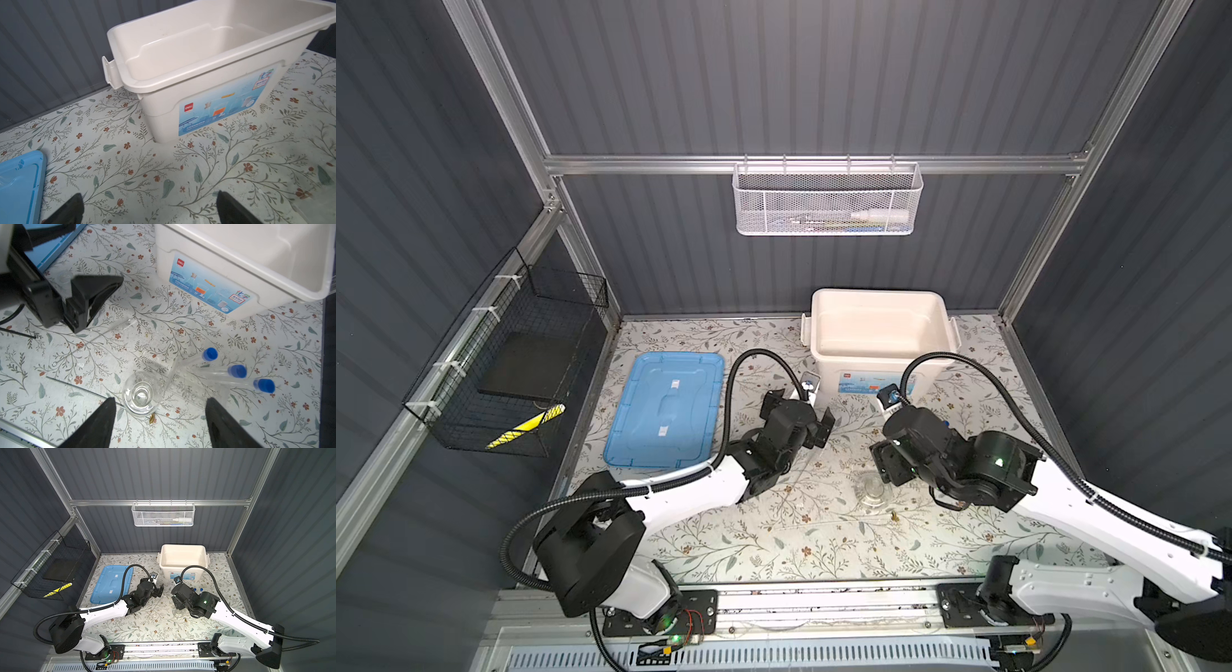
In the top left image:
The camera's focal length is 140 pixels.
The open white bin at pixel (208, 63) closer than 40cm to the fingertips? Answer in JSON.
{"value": true}
